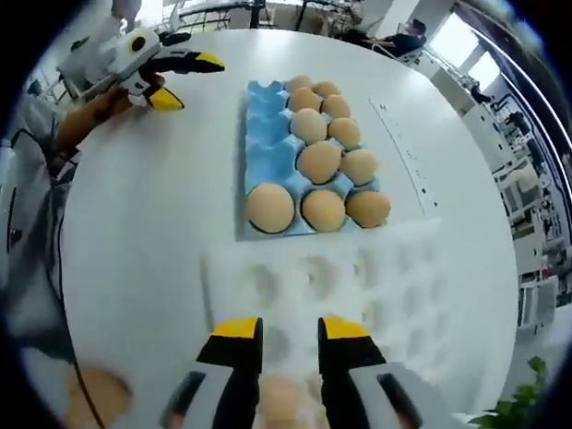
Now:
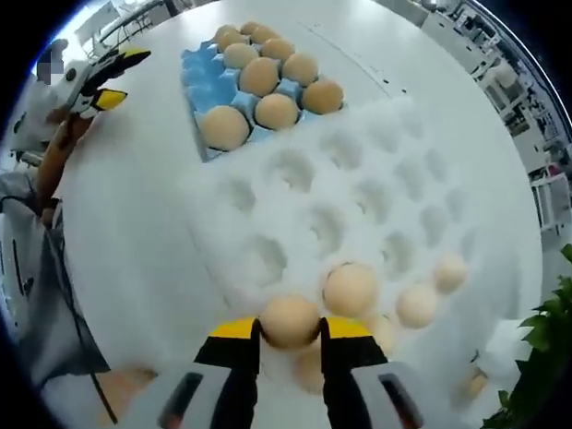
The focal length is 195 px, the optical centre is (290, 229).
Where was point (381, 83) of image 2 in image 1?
[419, 192]
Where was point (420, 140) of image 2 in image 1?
[433, 266]
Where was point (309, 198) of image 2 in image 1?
[324, 306]
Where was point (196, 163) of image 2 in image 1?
[228, 223]
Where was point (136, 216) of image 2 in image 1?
[150, 243]
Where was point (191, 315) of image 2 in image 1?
[179, 357]
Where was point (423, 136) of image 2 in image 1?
[437, 261]
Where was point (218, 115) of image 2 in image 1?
[268, 195]
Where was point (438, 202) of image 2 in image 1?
[427, 324]
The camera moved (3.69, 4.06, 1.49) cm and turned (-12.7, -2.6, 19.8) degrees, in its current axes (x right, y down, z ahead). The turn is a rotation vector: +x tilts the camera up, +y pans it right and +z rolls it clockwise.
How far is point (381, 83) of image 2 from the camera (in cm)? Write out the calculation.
In image 1: (419, 192)
Lens distortion: too large to triangulate
Depth ≈ 21.0 cm
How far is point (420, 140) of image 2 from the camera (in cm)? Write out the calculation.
In image 1: (433, 266)
Lens distortion: too large to triangulate
Depth ≈ 16.7 cm
